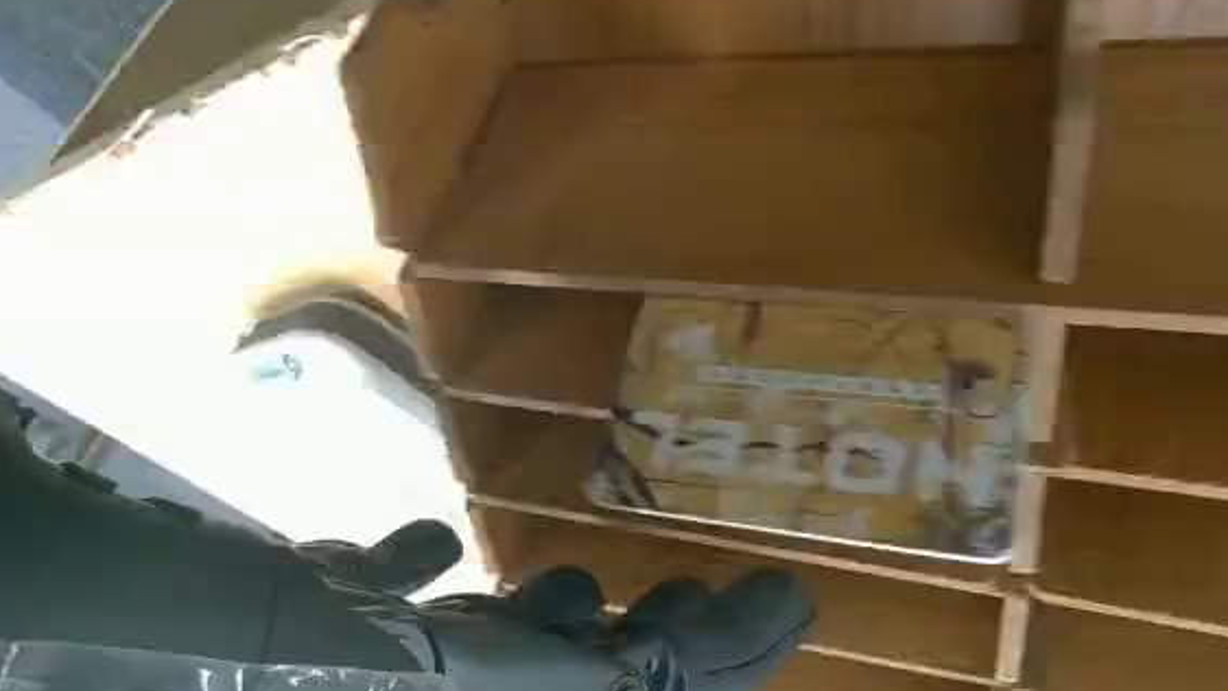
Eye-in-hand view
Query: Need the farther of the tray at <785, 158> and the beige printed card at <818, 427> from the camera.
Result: I think the tray.
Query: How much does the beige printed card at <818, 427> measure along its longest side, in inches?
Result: close to 2.1 in
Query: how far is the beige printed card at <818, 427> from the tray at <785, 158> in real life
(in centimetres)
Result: It comes to 5.0 cm.
